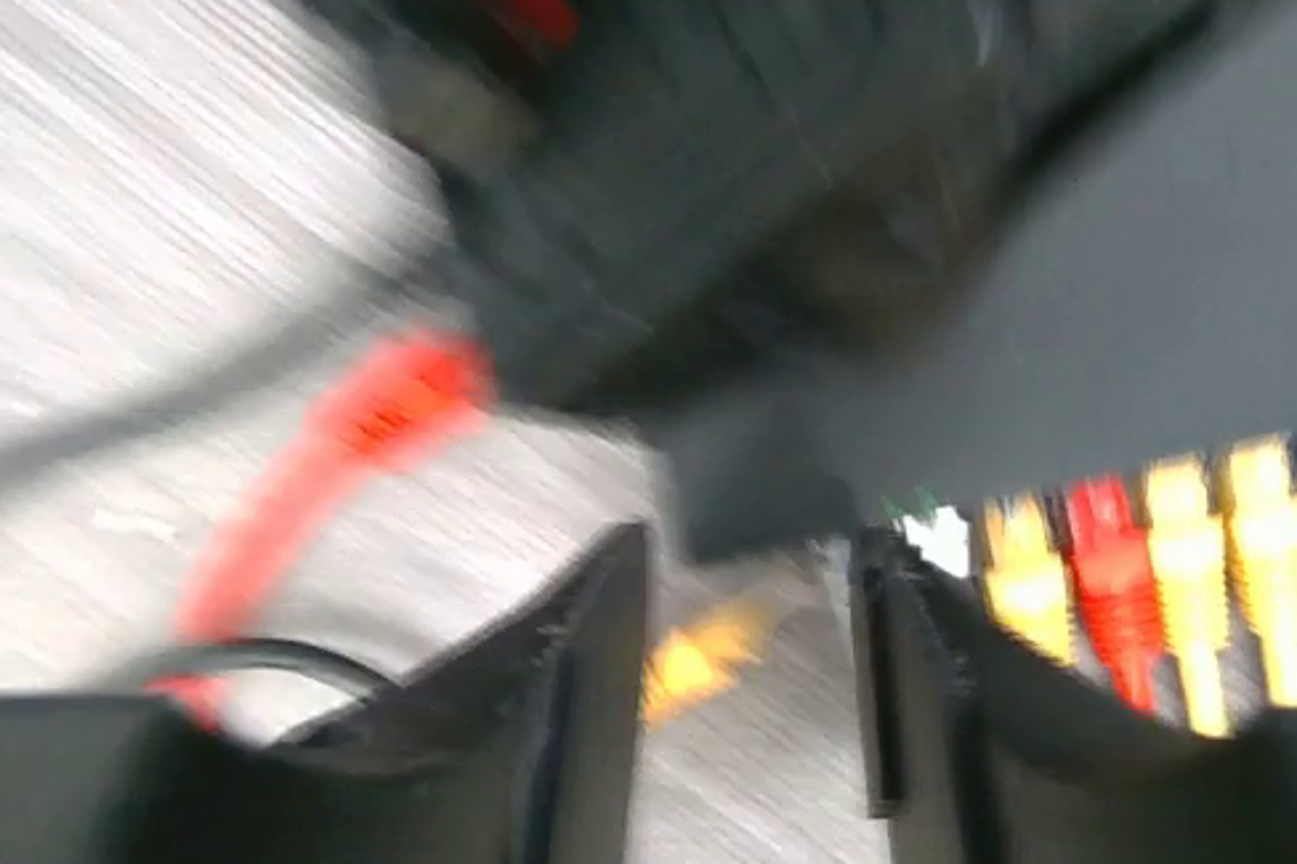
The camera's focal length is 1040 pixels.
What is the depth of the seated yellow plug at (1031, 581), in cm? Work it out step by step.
Physical size ≈ 1.4 cm
Endpoints: (984, 587), (1066, 578)
Apparent size = √((1066 - 984)² + (587 - 578)²) = 82 px
Depth = focal length × physical size / apparent size = 1040 × 1.4 / 82 = 17.8 cm
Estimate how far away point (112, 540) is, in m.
0.18
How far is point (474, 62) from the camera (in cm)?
7.6
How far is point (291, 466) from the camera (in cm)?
18.2
